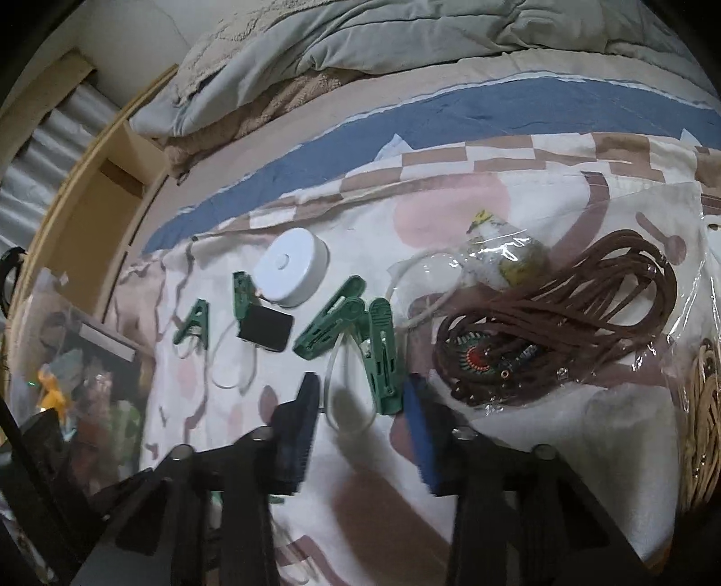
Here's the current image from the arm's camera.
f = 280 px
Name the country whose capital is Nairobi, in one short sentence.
Nairobi is the capital of Kenya.
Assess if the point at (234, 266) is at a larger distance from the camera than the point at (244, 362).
Yes.
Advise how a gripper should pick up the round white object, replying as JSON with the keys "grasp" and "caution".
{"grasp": "Close the jaws on opposite sides of its rim", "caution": "Squeeze gently and avoid catching the fabric underneath"}
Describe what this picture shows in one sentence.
A robot gripper reaches over a patterned cloth holding green clothespins with pale loops, a round white object, a small black block and a clear plastic bag with a bundle of brown cord, with bedding behind and a clear bin to the left.
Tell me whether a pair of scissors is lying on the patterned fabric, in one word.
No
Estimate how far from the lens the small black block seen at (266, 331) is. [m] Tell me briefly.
Depth: 0.161 meters.
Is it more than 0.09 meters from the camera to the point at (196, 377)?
Yes.
